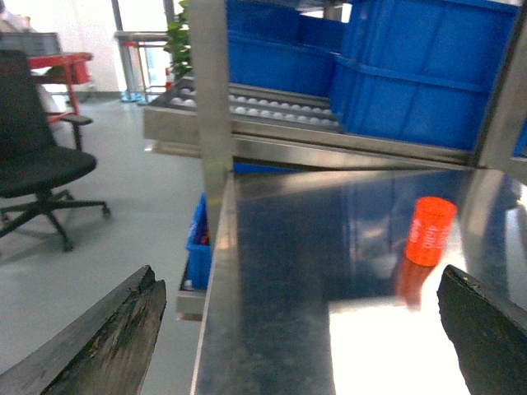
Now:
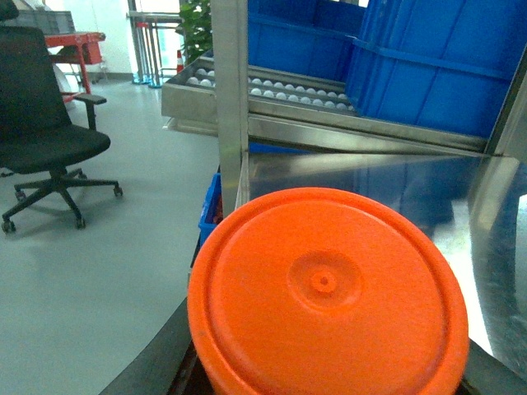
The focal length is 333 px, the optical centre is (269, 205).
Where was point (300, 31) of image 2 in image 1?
[283, 49]
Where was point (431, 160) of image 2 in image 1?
[417, 175]
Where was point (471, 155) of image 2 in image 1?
[456, 168]
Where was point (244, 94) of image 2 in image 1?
[226, 115]
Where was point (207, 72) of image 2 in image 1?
[191, 91]
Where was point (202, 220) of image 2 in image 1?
[190, 242]
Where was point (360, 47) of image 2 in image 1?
[342, 64]
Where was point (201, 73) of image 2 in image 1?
[185, 93]
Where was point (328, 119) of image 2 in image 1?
[313, 137]
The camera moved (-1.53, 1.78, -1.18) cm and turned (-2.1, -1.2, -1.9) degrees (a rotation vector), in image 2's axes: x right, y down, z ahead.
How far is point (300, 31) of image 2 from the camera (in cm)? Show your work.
Match in image 1: (283, 49)
Lens distortion: small
Without the rotation = (283, 49) rotated by (2.1, 1.2, 1.9) degrees = (296, 34)
Shift in x = 296 - 300 = -4 px, too small to triangulate
Depth ≈ 110.8 cm
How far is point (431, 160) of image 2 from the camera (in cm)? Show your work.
Match in image 1: (417, 175)
Lens distortion: small
Without the rotation = (417, 175) rotated by (2.1, 1.2, 1.9) degrees = (427, 167)
Shift in y = 167 - 160 = 7 px, too small to triangulate
Depth ≈ 72.9 cm
